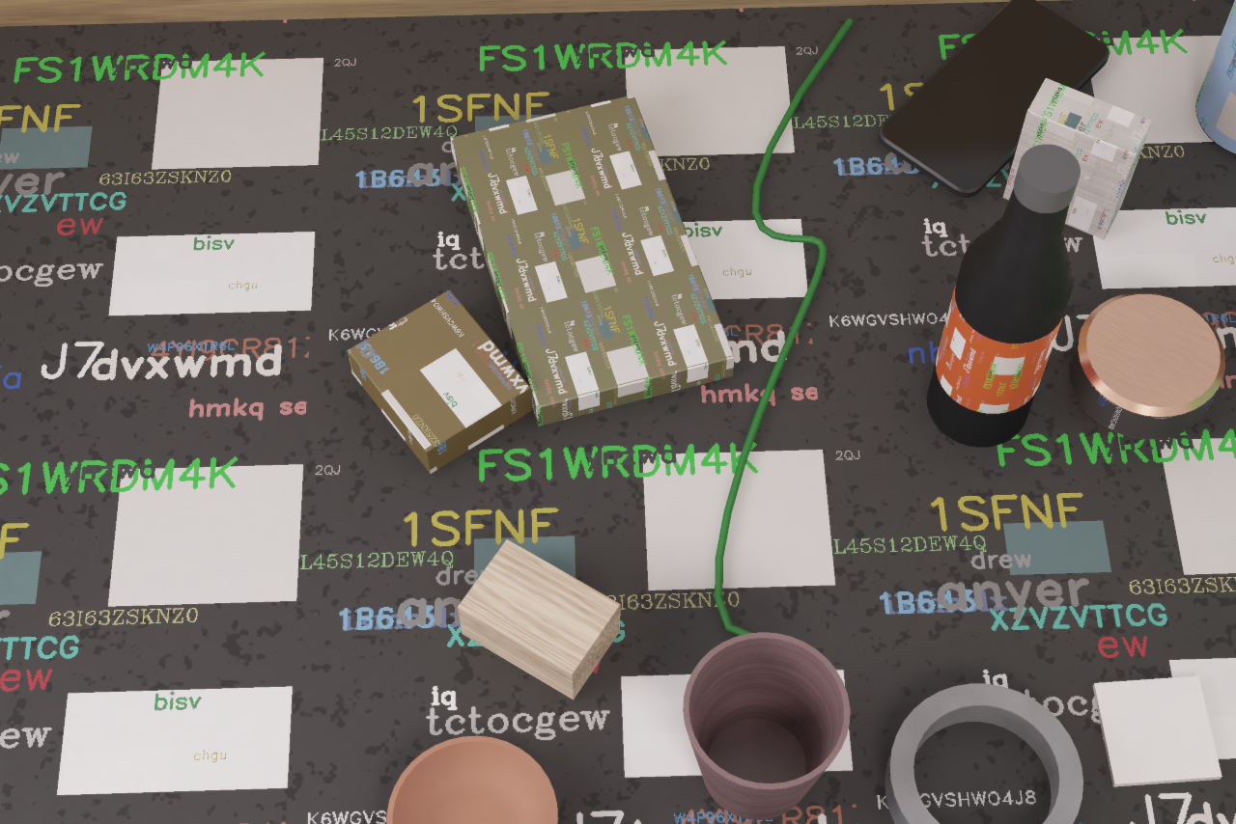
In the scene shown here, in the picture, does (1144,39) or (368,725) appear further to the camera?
(1144,39)

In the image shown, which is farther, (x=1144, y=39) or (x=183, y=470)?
(x=1144, y=39)

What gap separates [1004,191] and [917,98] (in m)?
0.09

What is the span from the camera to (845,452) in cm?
118.7

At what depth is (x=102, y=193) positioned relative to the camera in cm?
127.9

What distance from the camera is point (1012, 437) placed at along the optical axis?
119.1cm

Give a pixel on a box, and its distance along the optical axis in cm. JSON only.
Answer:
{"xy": [1093, 144], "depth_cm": 119.6}

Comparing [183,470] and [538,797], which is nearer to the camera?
[538,797]

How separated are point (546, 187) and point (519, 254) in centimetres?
5.2

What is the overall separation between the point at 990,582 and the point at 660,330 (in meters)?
0.24

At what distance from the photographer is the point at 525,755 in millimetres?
1071

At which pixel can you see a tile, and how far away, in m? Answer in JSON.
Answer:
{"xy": [1156, 731], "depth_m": 1.098}

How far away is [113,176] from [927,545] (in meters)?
0.56

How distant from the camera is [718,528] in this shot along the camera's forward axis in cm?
116.3

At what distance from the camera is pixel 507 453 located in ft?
3.89

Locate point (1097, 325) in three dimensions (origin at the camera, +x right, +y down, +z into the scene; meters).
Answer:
(0.280, -0.050, 1.189)

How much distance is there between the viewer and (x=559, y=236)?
48.62 inches

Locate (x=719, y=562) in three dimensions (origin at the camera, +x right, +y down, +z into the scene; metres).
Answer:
(0.057, 0.084, 1.147)

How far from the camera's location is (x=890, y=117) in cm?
129.9
